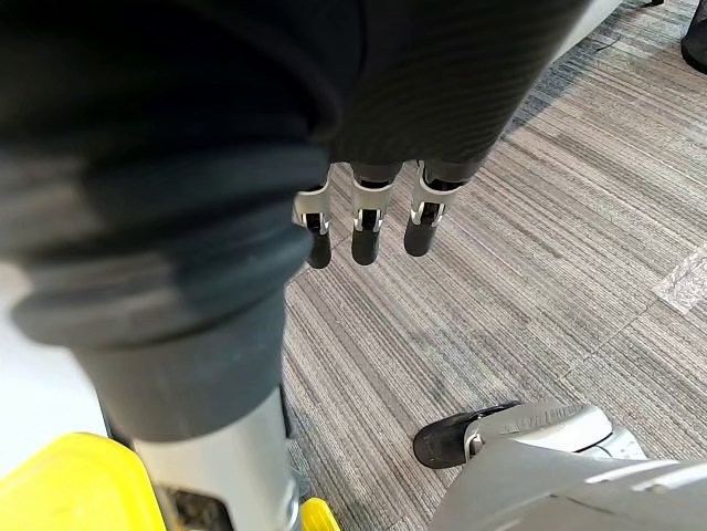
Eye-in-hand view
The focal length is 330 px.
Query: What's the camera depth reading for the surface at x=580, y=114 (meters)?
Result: 0.617 meters
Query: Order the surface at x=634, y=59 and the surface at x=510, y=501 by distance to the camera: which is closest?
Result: The surface at x=510, y=501
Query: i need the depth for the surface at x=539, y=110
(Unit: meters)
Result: 0.648 meters
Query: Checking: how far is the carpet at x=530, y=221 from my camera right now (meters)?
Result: 0.582 meters
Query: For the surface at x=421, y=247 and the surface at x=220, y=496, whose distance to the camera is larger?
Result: The surface at x=421, y=247
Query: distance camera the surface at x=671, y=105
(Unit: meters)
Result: 0.566 meters
